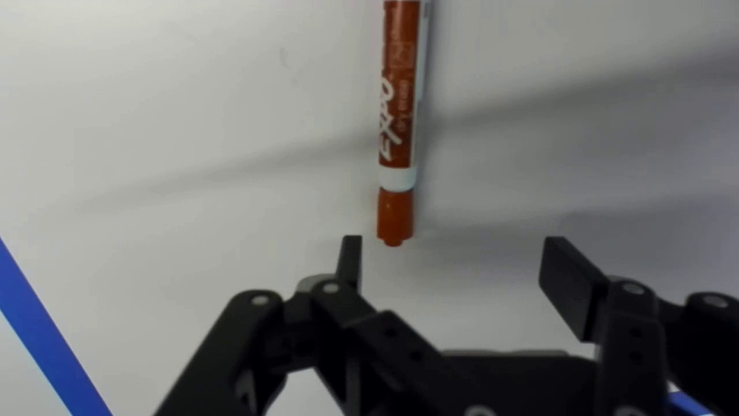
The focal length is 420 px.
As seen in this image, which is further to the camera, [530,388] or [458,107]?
[458,107]

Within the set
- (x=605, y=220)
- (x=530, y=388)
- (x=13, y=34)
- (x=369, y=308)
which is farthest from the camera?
(x=605, y=220)

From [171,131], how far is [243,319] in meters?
0.120

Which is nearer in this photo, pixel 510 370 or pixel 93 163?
pixel 510 370

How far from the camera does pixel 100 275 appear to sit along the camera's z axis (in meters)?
0.219

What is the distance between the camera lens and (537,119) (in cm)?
18.9

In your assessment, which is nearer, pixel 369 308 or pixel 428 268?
pixel 369 308

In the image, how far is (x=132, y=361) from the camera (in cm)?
24.2

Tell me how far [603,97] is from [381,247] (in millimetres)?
121

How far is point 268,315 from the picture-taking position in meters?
0.106

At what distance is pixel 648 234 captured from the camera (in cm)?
21.2

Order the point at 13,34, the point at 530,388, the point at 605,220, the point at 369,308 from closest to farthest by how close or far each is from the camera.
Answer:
the point at 530,388, the point at 369,308, the point at 13,34, the point at 605,220

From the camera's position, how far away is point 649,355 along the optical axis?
0.284 ft

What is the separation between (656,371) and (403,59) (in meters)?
0.126

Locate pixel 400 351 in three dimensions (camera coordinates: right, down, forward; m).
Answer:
(0.006, 0.029, 0.088)

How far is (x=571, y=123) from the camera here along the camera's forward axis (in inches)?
7.45

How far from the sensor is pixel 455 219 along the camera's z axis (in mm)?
208

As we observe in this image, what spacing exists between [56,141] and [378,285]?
165 millimetres

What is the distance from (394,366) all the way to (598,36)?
0.163 metres

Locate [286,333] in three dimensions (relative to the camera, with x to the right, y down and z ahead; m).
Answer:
(-0.023, 0.033, 0.112)

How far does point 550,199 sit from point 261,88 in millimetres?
143

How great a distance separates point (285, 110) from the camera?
0.611 ft

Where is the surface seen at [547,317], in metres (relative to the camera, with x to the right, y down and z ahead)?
(0.096, 0.059, 0.232)
